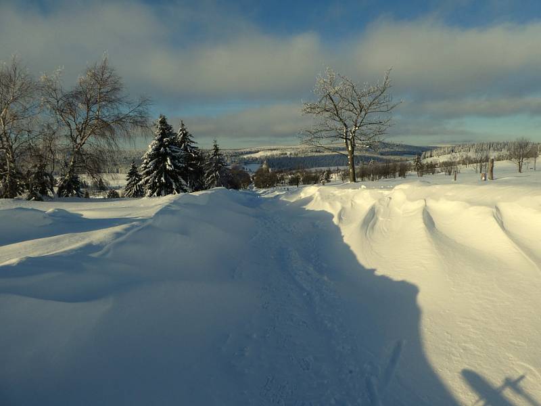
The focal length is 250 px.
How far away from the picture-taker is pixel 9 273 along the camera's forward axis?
8.79ft

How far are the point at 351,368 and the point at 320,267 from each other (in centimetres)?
274

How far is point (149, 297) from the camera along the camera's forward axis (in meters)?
3.26

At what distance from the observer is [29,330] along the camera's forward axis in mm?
2203

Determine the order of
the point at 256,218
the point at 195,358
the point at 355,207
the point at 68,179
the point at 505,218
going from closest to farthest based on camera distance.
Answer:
1. the point at 195,358
2. the point at 505,218
3. the point at 355,207
4. the point at 256,218
5. the point at 68,179

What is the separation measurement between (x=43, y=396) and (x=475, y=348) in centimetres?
412

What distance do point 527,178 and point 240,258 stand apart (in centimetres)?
873

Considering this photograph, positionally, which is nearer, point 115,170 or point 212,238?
point 212,238

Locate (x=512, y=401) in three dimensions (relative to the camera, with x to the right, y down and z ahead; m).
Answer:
(2.16, 1.77, 2.24)

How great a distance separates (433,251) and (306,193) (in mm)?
9390

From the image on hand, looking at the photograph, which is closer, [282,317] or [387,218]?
[282,317]

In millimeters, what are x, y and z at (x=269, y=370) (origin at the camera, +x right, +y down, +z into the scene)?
(-11, 1896, 2844)

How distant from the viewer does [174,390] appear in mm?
2383

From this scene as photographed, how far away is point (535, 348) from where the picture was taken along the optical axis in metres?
2.55

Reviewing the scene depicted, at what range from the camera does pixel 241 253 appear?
6.25 m

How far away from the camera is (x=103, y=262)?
340cm

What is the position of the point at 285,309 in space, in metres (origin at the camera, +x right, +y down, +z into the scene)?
(0.24, 1.69, 3.99)

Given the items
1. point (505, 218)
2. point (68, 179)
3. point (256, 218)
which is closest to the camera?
point (505, 218)

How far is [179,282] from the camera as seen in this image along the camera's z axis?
12.6 ft

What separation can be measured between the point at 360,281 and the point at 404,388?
225cm

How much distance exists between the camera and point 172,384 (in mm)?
2432

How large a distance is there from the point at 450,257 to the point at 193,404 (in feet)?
13.8

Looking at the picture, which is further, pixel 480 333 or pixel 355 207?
pixel 355 207
